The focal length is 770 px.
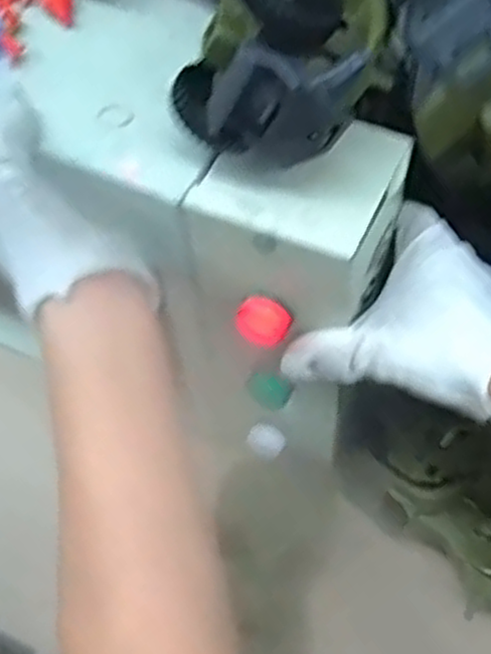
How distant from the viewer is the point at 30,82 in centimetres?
42.5

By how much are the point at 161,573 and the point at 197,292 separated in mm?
180

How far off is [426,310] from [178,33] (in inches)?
8.01

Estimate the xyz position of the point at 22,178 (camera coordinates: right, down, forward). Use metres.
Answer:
(-0.102, -0.068, 0.378)

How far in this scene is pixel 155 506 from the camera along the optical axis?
12.78 inches

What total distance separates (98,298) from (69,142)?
0.08 meters

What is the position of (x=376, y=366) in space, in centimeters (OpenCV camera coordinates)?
(6.8, 2.1, 39.1)

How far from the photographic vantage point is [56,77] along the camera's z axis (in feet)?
1.40

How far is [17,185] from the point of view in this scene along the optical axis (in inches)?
14.82

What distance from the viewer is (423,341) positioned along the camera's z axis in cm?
37.8

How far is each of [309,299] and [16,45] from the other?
0.674ft

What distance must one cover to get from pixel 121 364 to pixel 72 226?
7.3 centimetres

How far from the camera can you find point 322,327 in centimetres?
40.7

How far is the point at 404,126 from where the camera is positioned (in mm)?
387

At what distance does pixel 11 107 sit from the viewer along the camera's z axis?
0.39 meters

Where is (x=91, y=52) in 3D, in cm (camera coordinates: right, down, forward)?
(-8.1, -14.5, 43.7)

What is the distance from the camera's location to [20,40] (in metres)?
0.44

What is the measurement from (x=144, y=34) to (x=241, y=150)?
108 millimetres
